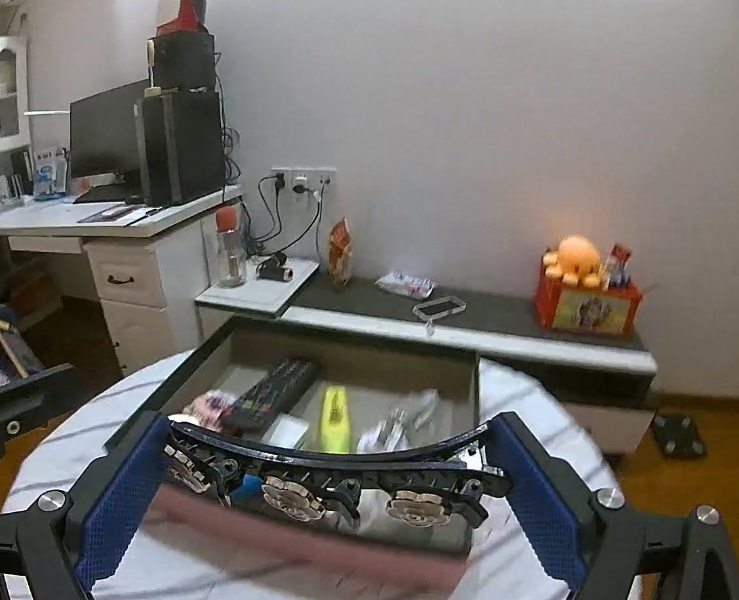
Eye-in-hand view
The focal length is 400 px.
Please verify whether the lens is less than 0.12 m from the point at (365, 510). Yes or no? no
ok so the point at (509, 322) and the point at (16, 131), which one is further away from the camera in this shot The point at (16, 131) is further.
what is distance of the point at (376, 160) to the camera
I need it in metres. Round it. Its depth is about 1.3 m.
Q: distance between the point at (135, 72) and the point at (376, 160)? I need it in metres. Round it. Around 1.1 m.
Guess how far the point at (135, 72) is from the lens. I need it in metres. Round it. Roughly 1.3 m.
